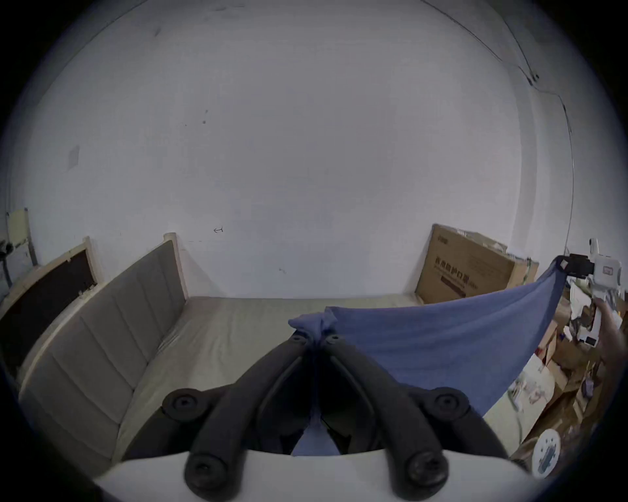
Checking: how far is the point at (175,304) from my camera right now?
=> 0.754m.
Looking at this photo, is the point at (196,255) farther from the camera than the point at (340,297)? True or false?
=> False.
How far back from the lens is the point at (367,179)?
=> 0.877m.
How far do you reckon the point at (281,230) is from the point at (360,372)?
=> 0.876m.
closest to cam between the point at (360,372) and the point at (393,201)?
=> The point at (360,372).
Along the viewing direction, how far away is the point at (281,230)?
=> 0.907m.
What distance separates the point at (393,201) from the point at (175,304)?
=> 1.283m.
